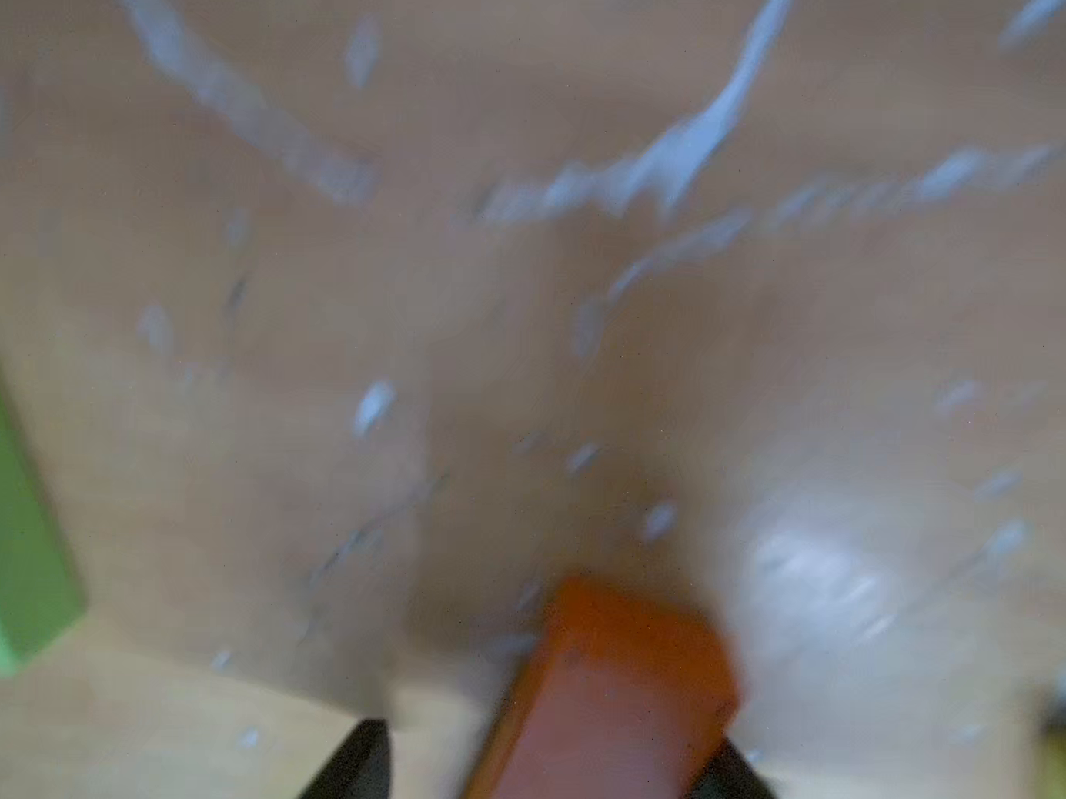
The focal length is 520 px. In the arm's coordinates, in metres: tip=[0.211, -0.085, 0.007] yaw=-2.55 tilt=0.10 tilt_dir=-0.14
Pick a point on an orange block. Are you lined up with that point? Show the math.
Orange block: pixel (599, 746)
Spot straight below the gripper: (522, 746)
Error right in the picture ≈ 0.013 m
Error up in the picture ≈ 0.013 m
Picture right, in the arm's axes = (cos(yaw), sin(yaw)) = (cos(-2.55), sin(-2.55)) = (-0.830, -0.558)
Picture up, in the arm's axes = (-sin(yaw), cos(yaw)) = (0.558, -0.830)
Move = error right * picture right + error up * picture up = 0.013 * (-0.830, -0.558) + 0.013 * (0.558, -0.830) = (-0.004, -0.018) m
New position = tip + move = (0.211, -0.085) + (-0.004, -0.018) = (0.207, -0.103) m
Distance to move = sqrt((-0.004)^2 + (-0.018)^2) = 0.018 m
Lined up (within 0.02 m)? 0.018 < 0.02, so yes
